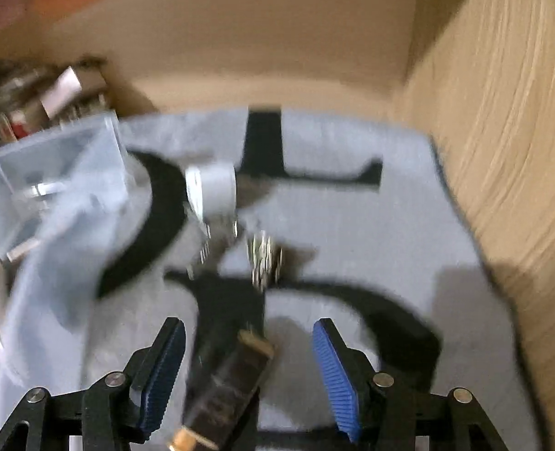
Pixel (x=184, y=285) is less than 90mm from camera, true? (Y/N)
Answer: N
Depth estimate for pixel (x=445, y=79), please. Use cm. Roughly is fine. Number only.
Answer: 24
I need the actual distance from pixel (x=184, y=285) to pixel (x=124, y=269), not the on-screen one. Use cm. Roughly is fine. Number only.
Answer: 5
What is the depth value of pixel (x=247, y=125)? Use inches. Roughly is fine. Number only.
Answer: 13
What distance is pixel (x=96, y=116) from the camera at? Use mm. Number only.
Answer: 298
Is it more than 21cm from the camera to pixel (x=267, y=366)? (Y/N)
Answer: N
